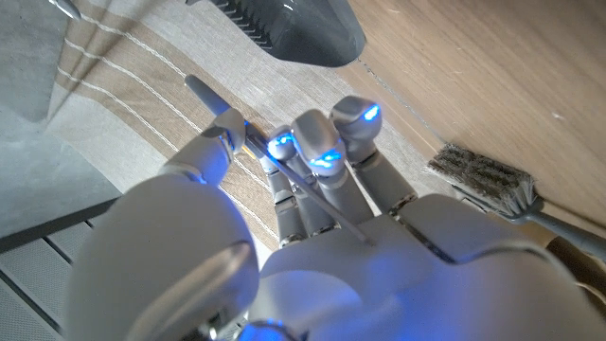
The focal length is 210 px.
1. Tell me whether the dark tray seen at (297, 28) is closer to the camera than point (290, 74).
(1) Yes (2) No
(1) Yes
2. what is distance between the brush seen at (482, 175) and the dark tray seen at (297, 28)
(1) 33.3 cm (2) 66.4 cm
(1) 33.3 cm
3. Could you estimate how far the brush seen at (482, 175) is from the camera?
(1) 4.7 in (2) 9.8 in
(2) 9.8 in
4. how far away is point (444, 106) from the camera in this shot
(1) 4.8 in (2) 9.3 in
(2) 9.3 in
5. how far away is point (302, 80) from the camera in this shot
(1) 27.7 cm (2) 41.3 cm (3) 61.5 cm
(3) 61.5 cm
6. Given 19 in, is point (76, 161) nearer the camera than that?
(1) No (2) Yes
(1) No
